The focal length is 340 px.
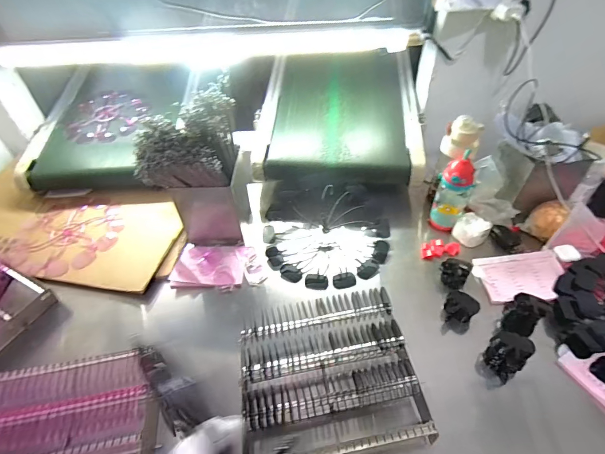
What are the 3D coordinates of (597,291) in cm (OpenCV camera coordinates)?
(64.4, 14.2, 74.0)

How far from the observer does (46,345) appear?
767mm

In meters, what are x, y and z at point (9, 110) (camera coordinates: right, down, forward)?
(-0.933, -0.371, 1.080)

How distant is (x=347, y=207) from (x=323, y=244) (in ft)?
0.400

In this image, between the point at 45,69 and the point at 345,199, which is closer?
the point at 345,199

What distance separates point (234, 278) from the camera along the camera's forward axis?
0.827 metres

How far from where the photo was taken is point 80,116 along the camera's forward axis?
1.146 m

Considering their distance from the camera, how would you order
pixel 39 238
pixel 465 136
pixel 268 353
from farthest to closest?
pixel 39 238 > pixel 465 136 > pixel 268 353

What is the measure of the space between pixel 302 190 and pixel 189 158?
36.7 cm

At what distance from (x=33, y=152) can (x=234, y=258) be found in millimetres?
735

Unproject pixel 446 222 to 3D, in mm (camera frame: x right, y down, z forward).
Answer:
(379, -12, 889)

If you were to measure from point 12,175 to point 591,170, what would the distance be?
158.6 centimetres

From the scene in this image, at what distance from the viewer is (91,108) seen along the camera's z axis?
116.8cm

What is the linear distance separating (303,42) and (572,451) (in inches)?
72.29

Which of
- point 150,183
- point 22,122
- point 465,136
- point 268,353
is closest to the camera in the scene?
point 268,353

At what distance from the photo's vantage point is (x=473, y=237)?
85.7 centimetres

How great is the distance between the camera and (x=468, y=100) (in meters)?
1.000

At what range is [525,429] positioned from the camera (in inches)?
48.52

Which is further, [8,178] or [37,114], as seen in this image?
[37,114]

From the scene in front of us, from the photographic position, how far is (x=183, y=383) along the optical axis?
814mm

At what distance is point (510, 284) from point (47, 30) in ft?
5.136

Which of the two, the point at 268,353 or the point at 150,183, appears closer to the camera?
the point at 268,353

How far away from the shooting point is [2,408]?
62.9cm
